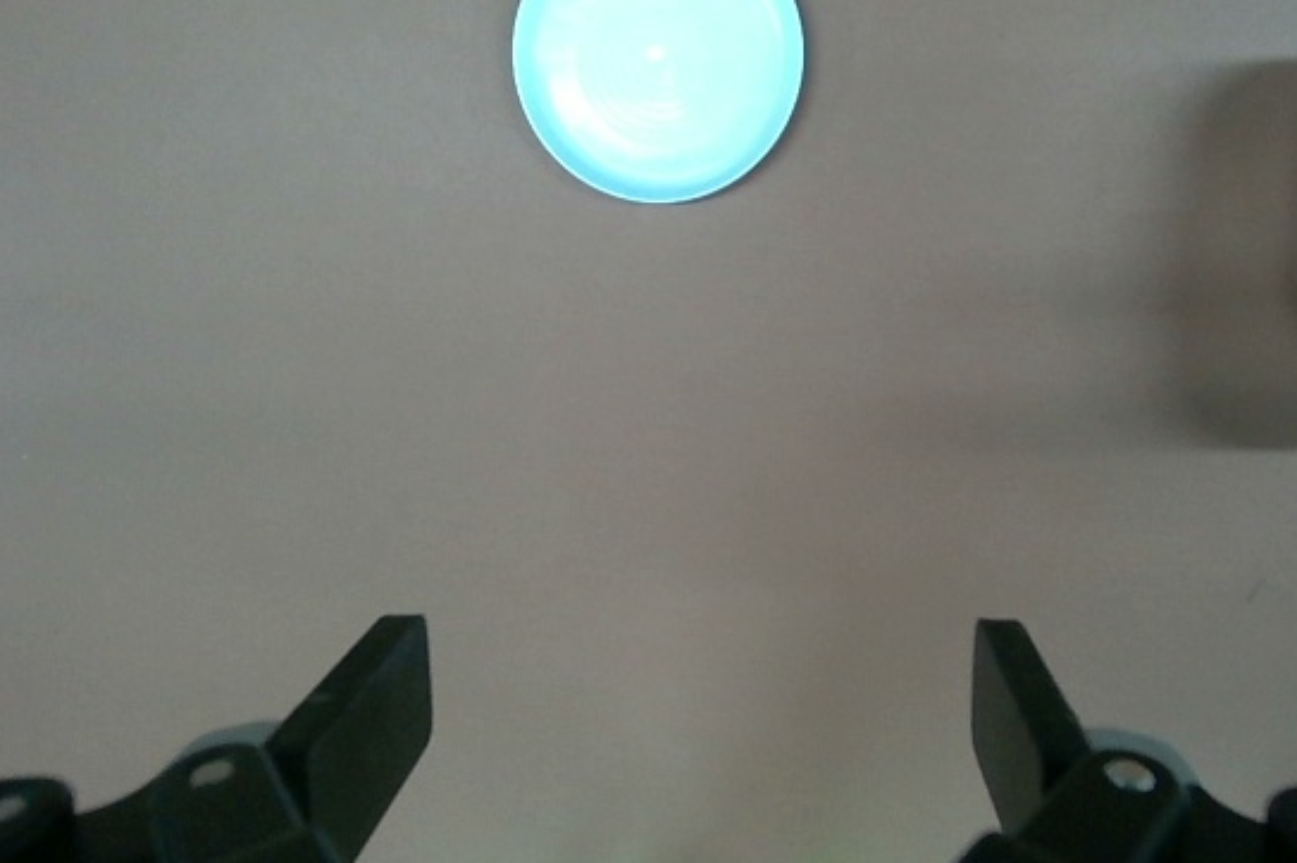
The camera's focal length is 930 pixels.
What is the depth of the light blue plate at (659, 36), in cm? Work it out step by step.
Physical span ≈ 18.3 cm
Edges: (513, 52), (802, 52)
Apparent span = 802 − 513 = 289 px
Distance = focal length × physical span ÷ apparent span = 930 × 18.3 ÷ 289 = 58.9 cm
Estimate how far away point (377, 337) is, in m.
0.63
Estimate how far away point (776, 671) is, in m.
0.66
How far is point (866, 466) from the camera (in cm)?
63.8
